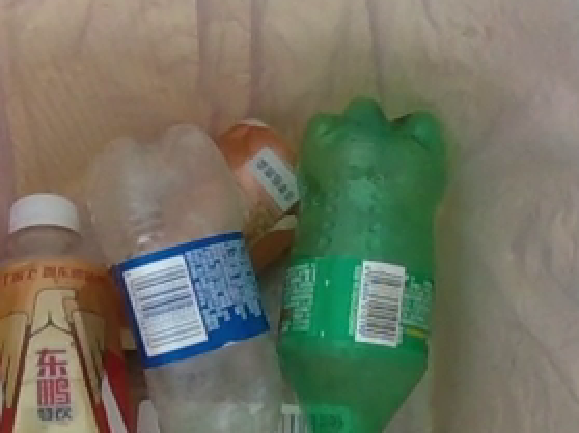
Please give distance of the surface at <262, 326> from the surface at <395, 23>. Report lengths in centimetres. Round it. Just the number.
13
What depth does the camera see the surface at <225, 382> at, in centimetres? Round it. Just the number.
31
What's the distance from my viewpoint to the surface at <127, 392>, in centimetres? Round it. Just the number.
34
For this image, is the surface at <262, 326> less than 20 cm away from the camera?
no
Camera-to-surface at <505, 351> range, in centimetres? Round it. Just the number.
29
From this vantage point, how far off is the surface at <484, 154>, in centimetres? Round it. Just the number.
32
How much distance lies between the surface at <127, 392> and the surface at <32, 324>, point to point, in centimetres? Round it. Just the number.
5
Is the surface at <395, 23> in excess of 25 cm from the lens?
yes
